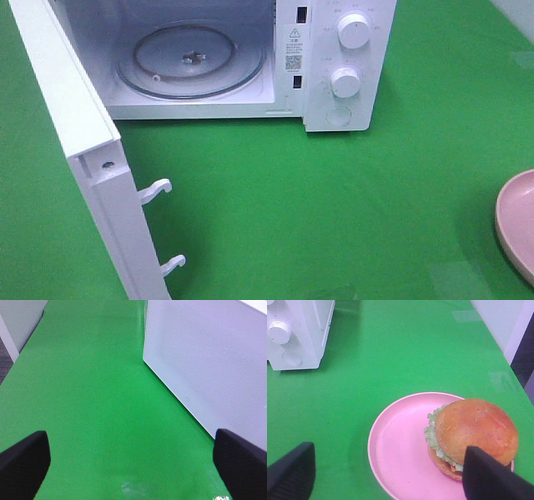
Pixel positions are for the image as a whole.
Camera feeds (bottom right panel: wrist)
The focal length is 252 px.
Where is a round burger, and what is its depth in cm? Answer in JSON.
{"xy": [472, 436], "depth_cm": 31.0}
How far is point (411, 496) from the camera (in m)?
0.351
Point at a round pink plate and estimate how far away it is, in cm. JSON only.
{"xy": [397, 458], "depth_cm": 39.1}
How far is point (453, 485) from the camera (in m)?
0.362
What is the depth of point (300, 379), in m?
0.517
